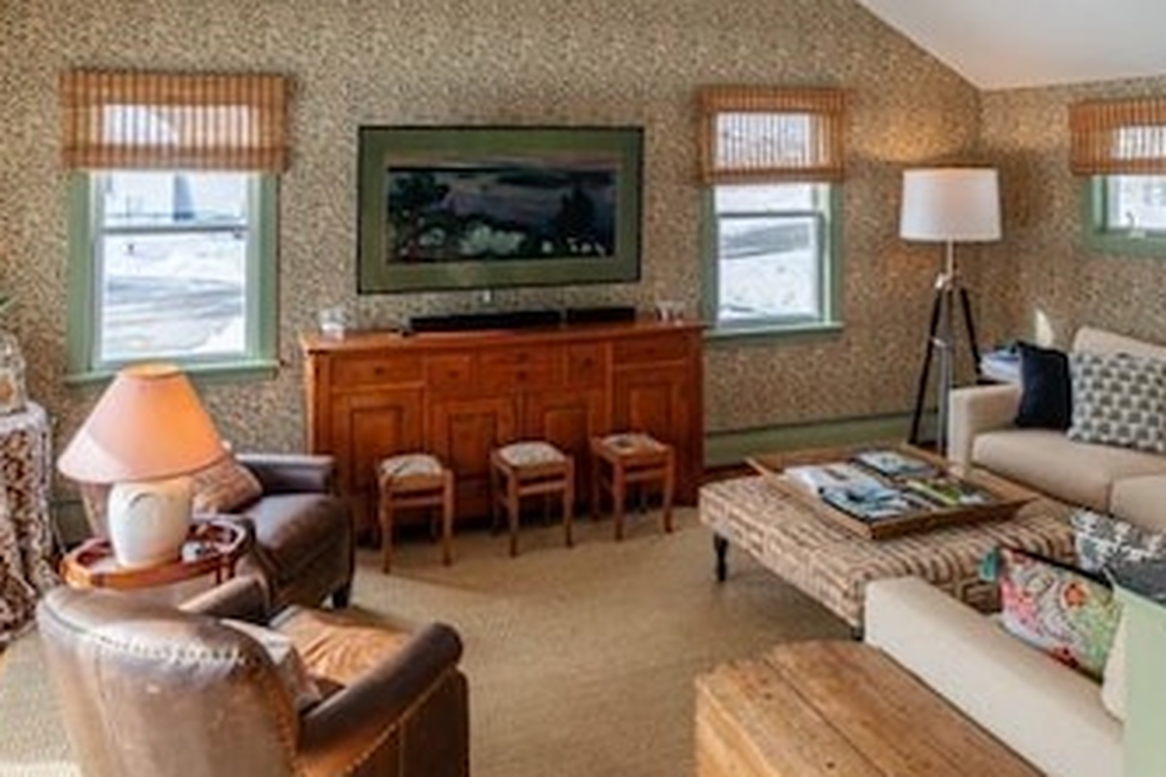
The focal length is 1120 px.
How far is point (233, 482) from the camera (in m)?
4.156
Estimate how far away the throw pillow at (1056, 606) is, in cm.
238.1
